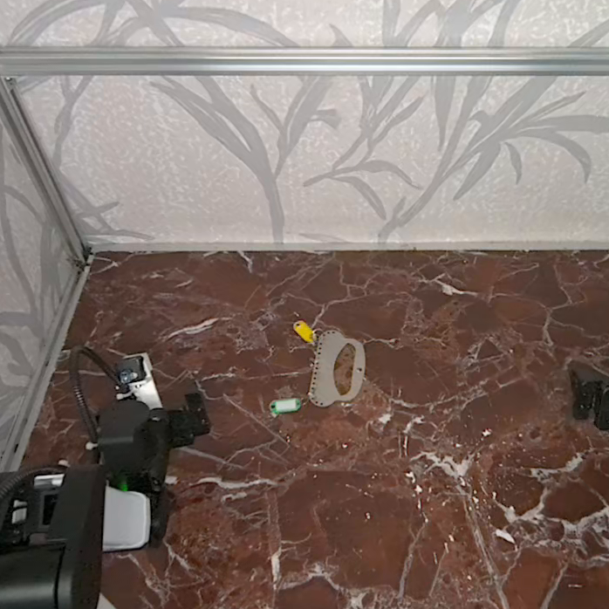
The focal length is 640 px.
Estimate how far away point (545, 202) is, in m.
1.216
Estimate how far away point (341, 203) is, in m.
1.206
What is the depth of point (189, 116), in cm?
106.0
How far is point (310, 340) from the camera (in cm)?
110.2
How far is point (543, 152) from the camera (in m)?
1.127
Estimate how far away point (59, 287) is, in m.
1.223
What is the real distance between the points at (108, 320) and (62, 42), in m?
0.453
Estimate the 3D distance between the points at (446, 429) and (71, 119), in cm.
78.9
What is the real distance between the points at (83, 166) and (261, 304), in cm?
39.3
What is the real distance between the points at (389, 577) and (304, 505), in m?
0.155
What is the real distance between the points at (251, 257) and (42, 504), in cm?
73.7
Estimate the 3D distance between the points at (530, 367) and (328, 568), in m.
0.461
